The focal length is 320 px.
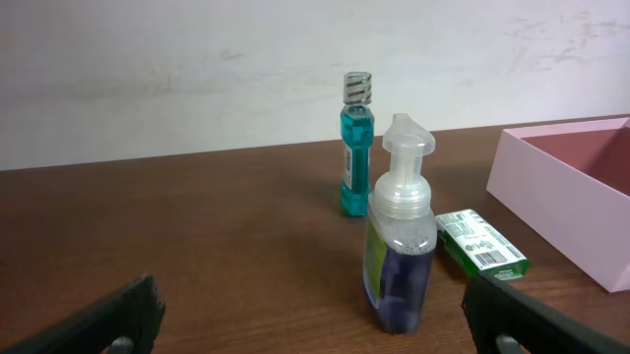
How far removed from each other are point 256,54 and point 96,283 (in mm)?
409

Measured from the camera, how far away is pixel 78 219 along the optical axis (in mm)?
436

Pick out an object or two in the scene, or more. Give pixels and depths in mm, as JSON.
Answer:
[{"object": "soap box", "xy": [482, 244], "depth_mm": 325}, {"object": "pump bottle", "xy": [399, 231], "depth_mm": 231}, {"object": "mouthwash", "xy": [355, 147], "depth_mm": 367}]

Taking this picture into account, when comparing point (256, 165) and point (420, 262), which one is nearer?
point (420, 262)

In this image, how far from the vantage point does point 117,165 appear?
0.579 metres

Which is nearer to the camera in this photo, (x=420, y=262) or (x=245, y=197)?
(x=420, y=262)

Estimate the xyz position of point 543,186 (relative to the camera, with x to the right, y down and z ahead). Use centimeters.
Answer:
(26.1, 1.0, 36.2)

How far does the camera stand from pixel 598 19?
60.1 cm

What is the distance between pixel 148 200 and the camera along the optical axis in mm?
475

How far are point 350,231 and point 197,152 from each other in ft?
1.203

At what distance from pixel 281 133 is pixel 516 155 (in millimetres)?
396

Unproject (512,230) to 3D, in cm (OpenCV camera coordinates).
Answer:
(23.7, 6.4, 38.3)

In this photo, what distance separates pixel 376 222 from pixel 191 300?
19.9 centimetres

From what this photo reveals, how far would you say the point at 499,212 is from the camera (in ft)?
1.362

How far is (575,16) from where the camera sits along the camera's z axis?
0.591 m

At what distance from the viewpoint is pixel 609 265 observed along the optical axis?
0.971 ft

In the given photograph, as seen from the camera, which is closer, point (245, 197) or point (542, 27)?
point (245, 197)

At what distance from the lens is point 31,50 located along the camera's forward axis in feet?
1.633
